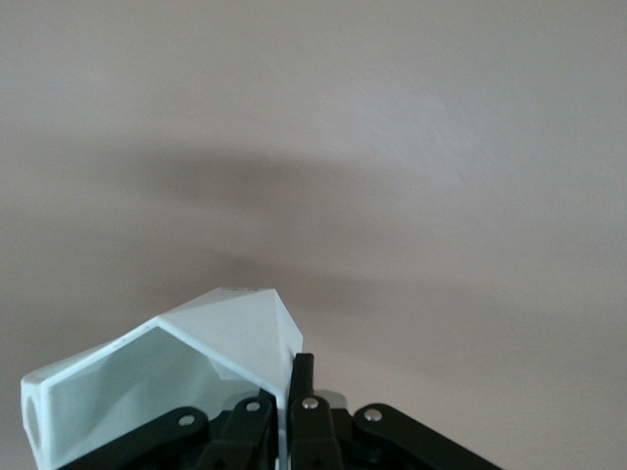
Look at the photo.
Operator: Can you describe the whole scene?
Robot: A gripper with visible round metal fasteners reaches in from the bottom edge, next to an angular, hollow object with an open side. Behind them is a plain surface with soft, blurry shadows, and most of the view is otherwise empty.
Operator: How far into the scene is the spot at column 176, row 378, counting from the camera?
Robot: The camera is 17.1 cm from the spot at column 176, row 378.
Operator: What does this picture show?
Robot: It shows a gripper next to a hollow, angular object in front of a plain, smooth surface.
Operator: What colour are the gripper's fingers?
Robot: The gripper's fingers are black.
